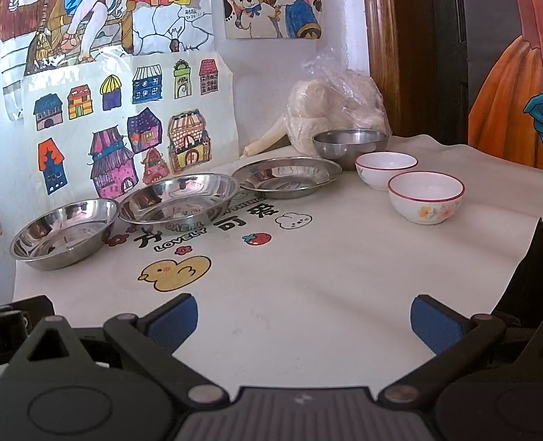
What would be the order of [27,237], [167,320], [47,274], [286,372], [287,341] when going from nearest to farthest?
[167,320] < [286,372] < [287,341] < [47,274] < [27,237]

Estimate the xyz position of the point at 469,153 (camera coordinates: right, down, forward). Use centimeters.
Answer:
(37.3, -12.7, 54.2)

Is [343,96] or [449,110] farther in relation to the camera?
[449,110]

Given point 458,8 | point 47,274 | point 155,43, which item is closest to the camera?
point 47,274

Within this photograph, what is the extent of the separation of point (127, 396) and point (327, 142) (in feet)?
1.801

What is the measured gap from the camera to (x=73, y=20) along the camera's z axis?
37.3cm

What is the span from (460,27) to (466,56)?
8.2cm

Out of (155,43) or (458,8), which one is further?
(458,8)

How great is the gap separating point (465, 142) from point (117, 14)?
875mm

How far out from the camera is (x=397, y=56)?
649 millimetres

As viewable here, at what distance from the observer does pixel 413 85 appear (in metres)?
0.710

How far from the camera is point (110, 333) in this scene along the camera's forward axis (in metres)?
0.077

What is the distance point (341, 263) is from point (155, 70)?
0.429 metres

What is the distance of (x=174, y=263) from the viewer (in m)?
0.328

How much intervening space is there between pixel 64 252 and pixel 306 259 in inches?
10.39

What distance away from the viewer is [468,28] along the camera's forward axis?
647 millimetres

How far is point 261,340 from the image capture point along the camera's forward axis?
220mm

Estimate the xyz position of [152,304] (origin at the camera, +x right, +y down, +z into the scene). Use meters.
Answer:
(-0.103, 0.072, 0.268)

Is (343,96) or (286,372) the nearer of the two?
(286,372)

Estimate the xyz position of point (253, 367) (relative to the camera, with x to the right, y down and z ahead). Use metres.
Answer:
(-0.013, 0.094, 0.199)

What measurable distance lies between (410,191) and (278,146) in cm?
34.1

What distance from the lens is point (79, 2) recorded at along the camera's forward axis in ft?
1.199

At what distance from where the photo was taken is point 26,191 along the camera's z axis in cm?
40.8
